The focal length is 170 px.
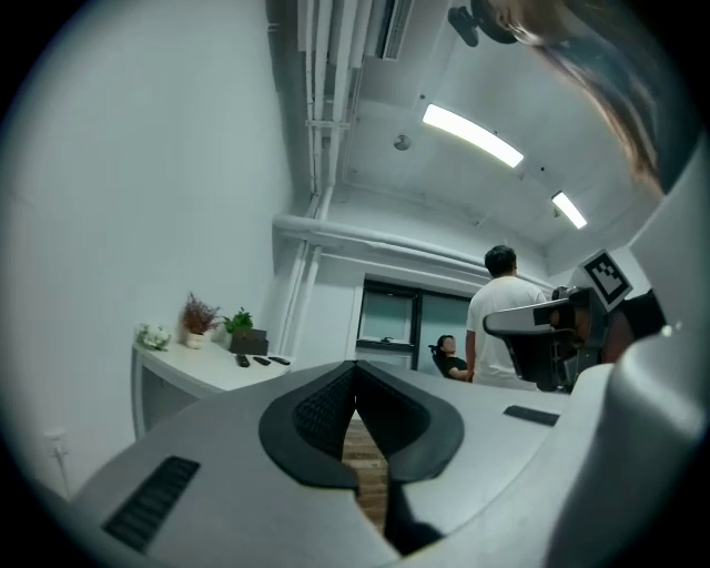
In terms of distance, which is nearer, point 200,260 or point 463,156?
point 200,260

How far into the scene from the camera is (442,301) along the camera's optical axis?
8.568 feet

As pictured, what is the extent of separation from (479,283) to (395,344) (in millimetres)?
1776

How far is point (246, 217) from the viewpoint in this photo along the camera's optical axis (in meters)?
1.145

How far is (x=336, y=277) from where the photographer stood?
2124 mm

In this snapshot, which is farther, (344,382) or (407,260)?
(407,260)

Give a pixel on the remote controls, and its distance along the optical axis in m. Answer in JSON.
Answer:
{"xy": [259, 359], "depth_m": 0.821}

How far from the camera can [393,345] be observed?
2.256 m

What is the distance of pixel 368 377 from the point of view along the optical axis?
0.092 metres

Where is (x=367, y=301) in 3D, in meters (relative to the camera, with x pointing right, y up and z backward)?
(0.189, -0.292, -2.423)

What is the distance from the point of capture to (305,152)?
70.20 inches

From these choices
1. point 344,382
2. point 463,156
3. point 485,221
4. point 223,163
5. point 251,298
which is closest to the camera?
point 344,382

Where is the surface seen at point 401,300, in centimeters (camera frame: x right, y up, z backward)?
(71.4, -29.3, -252.6)

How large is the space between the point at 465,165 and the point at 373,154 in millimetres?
1352

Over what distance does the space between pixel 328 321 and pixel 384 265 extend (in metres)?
1.045

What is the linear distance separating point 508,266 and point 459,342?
2206mm

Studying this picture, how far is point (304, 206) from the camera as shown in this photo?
213.5 cm

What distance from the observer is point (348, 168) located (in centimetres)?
228.0
